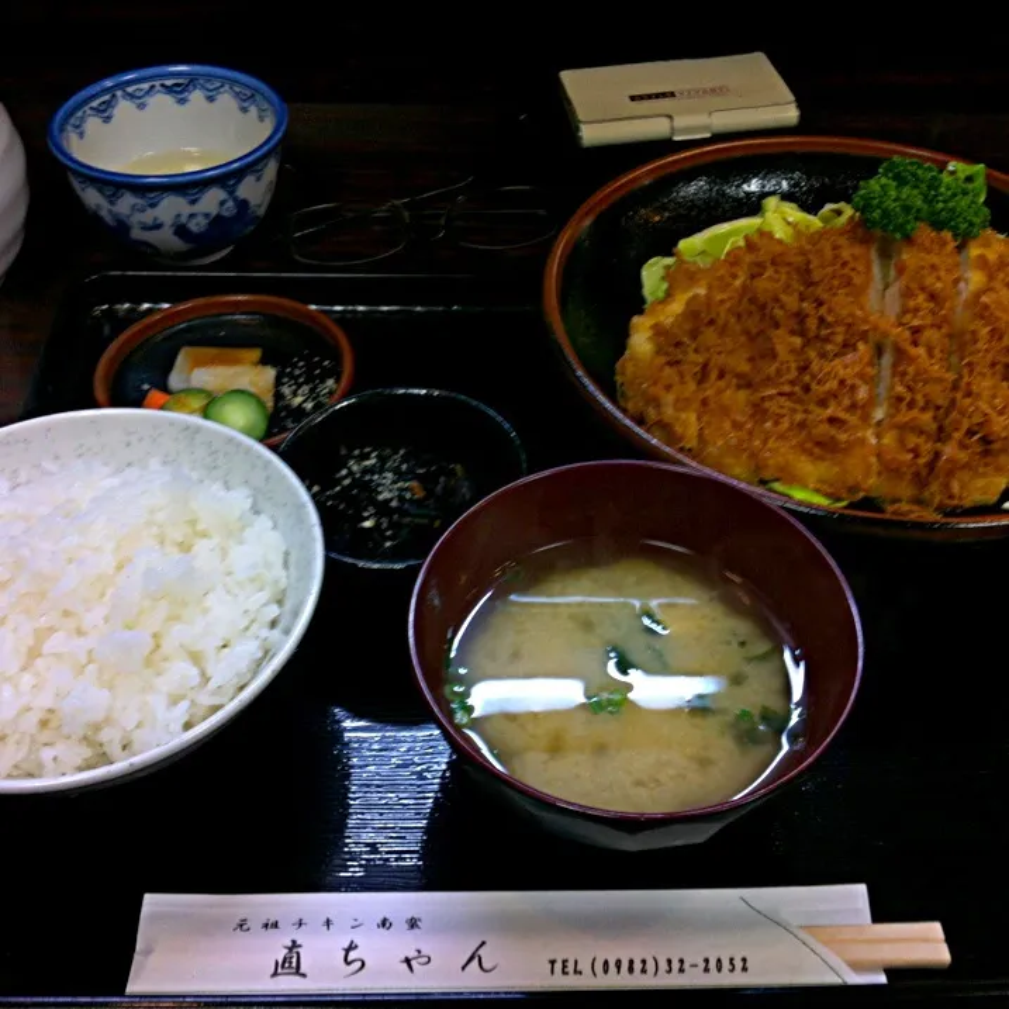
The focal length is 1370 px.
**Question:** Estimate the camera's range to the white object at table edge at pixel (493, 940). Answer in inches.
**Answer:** 13.4 inches

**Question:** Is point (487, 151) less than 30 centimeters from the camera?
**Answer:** No

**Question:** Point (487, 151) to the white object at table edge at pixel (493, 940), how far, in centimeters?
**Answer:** 36.3 centimeters

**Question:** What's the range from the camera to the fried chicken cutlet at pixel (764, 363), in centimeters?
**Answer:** 44.0 centimeters

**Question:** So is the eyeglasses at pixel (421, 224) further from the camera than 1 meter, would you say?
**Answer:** No

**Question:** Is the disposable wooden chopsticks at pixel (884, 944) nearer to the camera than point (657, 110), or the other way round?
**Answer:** The disposable wooden chopsticks at pixel (884, 944)

